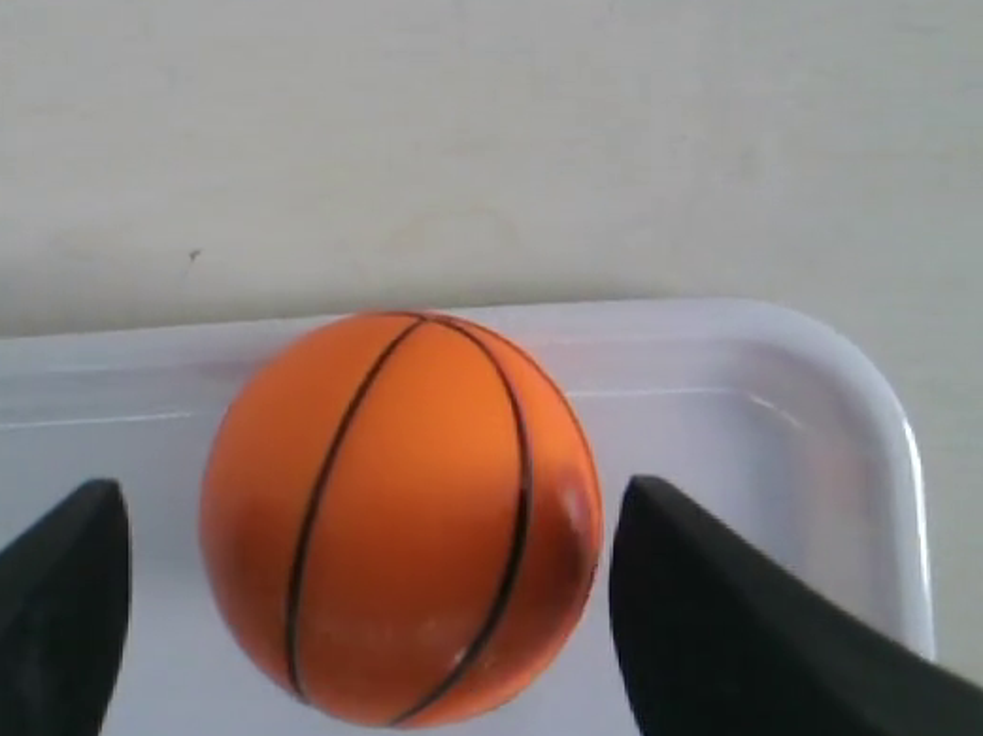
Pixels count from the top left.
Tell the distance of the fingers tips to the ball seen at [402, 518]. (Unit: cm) About 1.0cm straight-line.
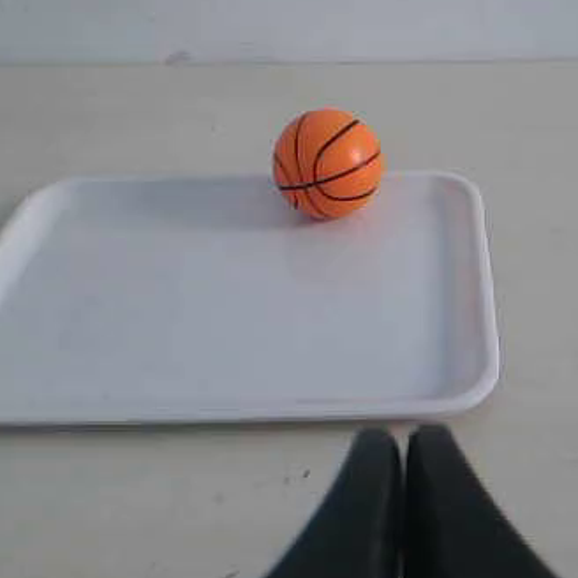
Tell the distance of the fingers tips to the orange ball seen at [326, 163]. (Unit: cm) About 33.9cm straight-line.
